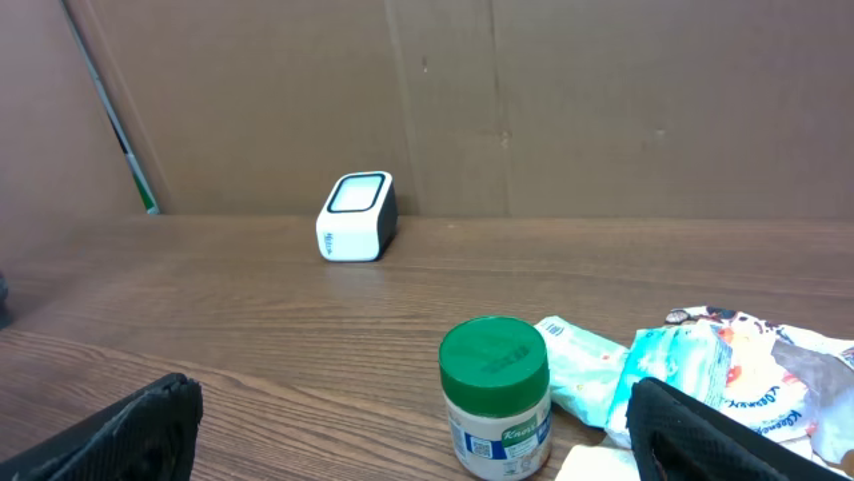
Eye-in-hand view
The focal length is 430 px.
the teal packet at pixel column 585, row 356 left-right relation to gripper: Right.
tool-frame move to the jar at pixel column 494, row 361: Right: 1.6 inches, then down: 3.9 inches, then forward: 5.0 inches.
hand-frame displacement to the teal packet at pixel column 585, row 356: Right: 4.7 inches, then down: 5.7 inches, then forward: 7.4 inches.
